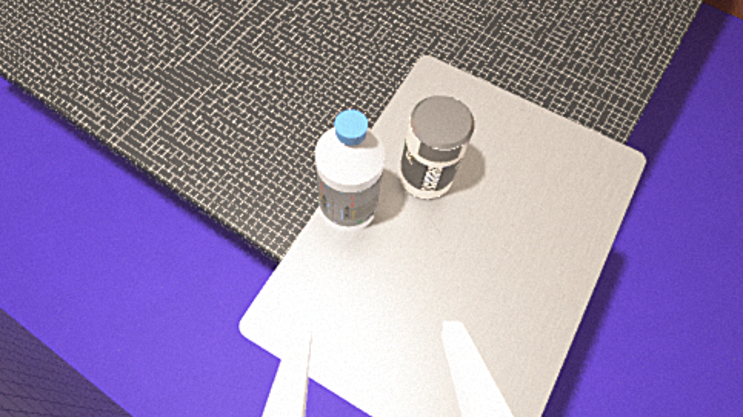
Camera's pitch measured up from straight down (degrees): 25 deg
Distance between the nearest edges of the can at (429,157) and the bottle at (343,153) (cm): 3.5 cm
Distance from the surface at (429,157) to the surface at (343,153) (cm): 10.5 cm
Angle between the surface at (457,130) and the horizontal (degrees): 1 deg
